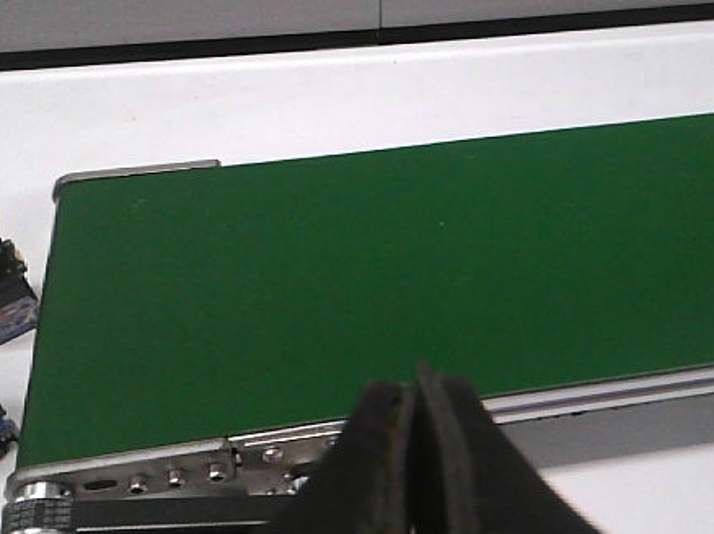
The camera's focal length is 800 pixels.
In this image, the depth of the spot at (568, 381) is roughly 31.8 cm.
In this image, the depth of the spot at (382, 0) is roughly 55.6 cm.
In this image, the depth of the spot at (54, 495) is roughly 29.9 cm.
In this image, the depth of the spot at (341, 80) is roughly 55.1 cm.
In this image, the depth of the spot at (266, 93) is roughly 54.2 cm.
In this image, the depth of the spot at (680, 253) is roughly 35.7 cm.
